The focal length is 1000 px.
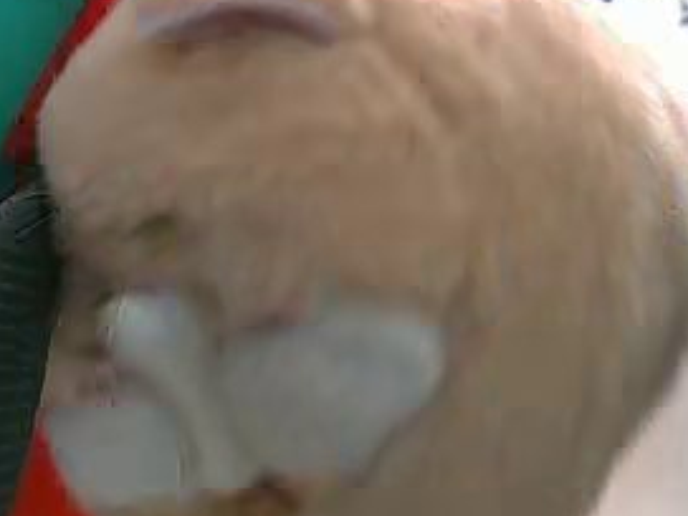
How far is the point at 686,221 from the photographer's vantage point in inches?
3.46

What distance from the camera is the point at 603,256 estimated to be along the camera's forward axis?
85 millimetres

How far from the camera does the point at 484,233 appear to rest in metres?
0.08

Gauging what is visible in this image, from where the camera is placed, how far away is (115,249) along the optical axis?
0.299 ft

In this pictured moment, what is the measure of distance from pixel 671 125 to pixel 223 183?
0.131ft

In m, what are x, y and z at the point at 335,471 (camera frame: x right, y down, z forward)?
(-0.001, 0.019, 0.093)

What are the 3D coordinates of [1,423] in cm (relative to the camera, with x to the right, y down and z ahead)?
(-2.7, 1.3, 8.2)

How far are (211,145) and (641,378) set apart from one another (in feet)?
0.14

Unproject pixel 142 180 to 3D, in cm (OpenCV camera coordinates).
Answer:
(-1.8, -0.7, 8.8)

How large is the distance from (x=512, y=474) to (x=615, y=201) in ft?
0.08

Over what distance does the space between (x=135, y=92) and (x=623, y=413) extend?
0.05 metres

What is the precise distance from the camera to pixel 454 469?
0.09 metres

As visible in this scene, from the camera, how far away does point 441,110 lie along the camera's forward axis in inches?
3.25

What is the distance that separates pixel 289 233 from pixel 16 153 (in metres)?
0.03

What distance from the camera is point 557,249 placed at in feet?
0.28

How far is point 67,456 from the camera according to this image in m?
0.10

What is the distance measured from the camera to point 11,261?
83mm
